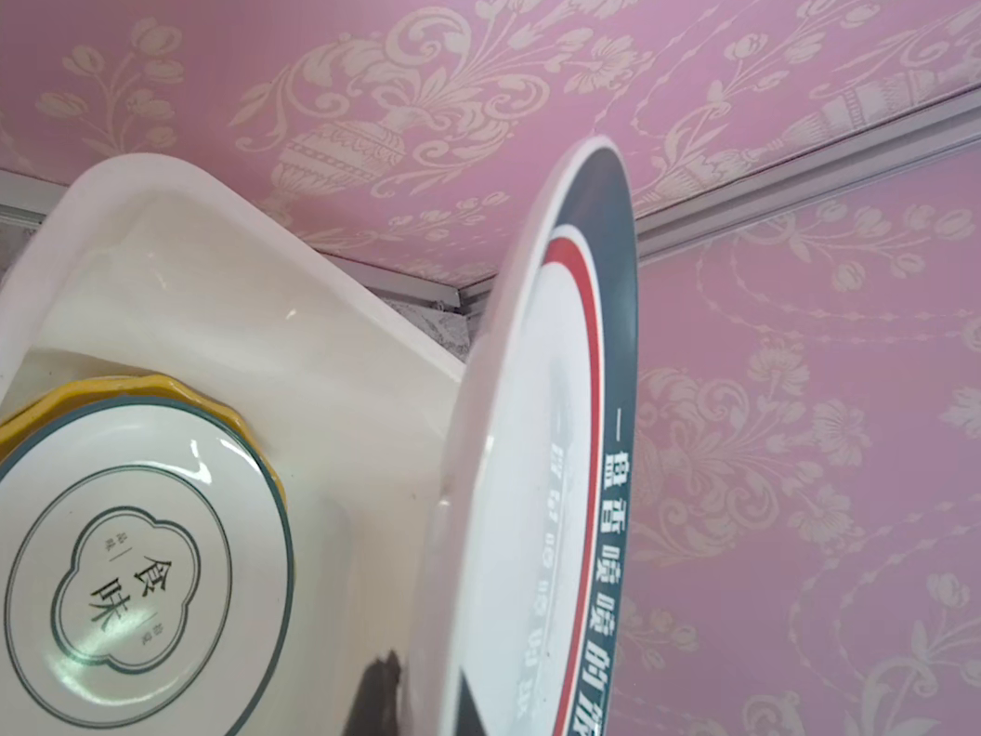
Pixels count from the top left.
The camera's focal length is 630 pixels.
In image terms, to be aligned with the gripper, the plate at 117,586 must travel to the right.
Vertical direction in the photo, the plate at 117,586 to the plastic bin at 154,281: up.
The sideways direction that takes the gripper away from the plastic bin at 154,281 is right.
